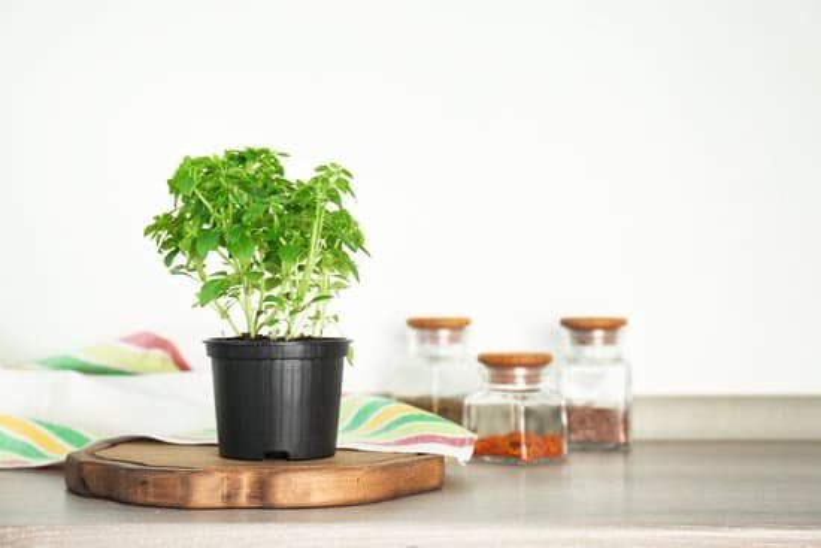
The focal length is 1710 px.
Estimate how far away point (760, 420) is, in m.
1.86
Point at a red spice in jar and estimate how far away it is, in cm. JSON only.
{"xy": [520, 445], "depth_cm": 165.2}
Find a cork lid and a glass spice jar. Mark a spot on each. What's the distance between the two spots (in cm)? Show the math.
Cork lid: pixel (515, 359), depth ≈ 168.3 cm
Glass spice jar: pixel (596, 384), depth ≈ 179.8 cm
Difference across the image ≈ 9.7 cm
Depth difference = 179.8 - 168.3 = 11.5 cm
Distance = sqrt(difference across the image^2 + depth difference^2) = sqrt(9.7^2 + 11.5^2) = 15.0 cm
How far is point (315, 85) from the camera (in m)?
1.88
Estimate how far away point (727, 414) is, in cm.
186.3
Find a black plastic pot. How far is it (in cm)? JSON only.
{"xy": [276, 396], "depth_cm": 142.1}
